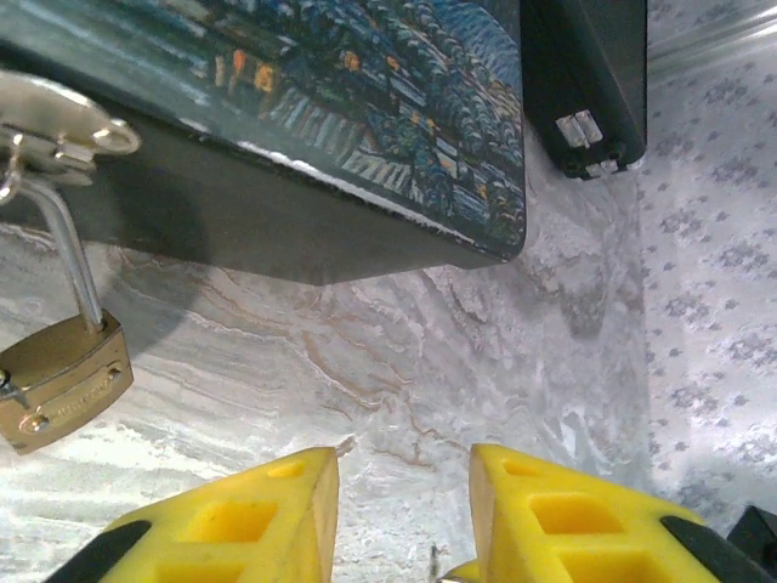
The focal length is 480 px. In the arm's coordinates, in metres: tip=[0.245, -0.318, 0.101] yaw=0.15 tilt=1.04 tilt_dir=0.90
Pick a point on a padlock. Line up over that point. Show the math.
Padlock: pixel (61, 386)
Spot straight below the gripper: (186, 437)
Offset right in the picture ≈ -0.041 m
Offset up in the picture ≈ 0.016 m
Picture right, in the arm's axes = (cos(yaw), sin(yaw)) = (cos(0.15), sin(0.15)) = (0.989, 0.149)
Picture up, in the arm's axes = (-sin(yaw), cos(yaw)) = (-0.149, 0.989)
Move = offset right * picture right + offset up * picture up = -0.041 * (0.989, 0.149) + 0.016 * (-0.149, 0.989) = (-0.043, 0.010) m
New position = tip + move = (0.245, -0.318) + (-0.043, 0.010) = (0.202, -0.308) m
Distance to move = sqrt((-0.043)^2 + 0.010^2) = 0.044 m
Lined up before moving (within 0.02 m)? 0.044 >= 0.02, so no
